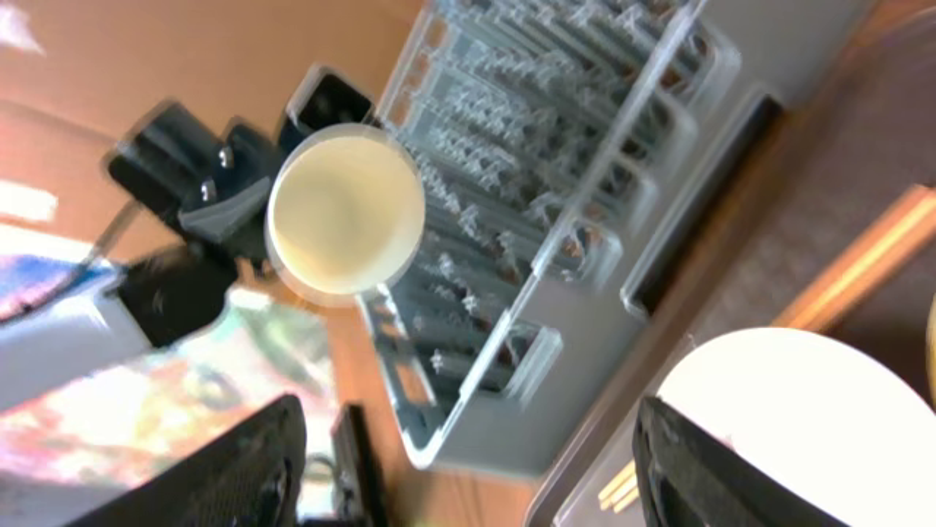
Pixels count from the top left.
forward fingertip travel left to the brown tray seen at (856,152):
17 centimetres
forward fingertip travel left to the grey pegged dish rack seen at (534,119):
43 centimetres
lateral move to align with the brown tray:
20 centimetres right
